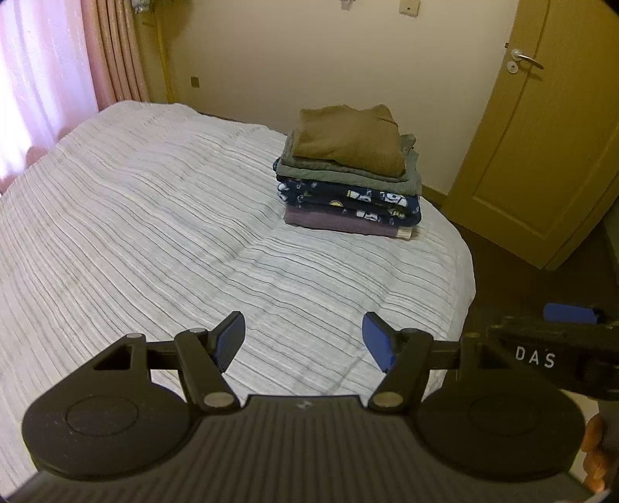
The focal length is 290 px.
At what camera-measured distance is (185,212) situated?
2.204 feet

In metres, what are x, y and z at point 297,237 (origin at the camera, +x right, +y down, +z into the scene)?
(-0.019, -0.021, 0.639)

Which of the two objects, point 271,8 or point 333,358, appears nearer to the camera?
point 333,358

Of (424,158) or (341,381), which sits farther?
(424,158)

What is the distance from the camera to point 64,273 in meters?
0.535

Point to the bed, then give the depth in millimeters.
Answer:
(154, 240), 616 millimeters

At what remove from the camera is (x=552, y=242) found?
1.240 meters

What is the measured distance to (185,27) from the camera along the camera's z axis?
4.685 ft

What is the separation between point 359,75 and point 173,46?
4.563 feet

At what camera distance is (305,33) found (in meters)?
1.275

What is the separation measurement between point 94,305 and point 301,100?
5.204ft

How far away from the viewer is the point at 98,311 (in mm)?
492

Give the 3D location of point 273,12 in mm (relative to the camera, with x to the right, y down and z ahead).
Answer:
(-180, -1319, 1223)

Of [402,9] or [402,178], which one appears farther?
[402,9]

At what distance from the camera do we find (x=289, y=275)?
0.576m

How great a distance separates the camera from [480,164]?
1.238m

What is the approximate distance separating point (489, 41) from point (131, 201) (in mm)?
1596

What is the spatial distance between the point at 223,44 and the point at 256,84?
0.375m
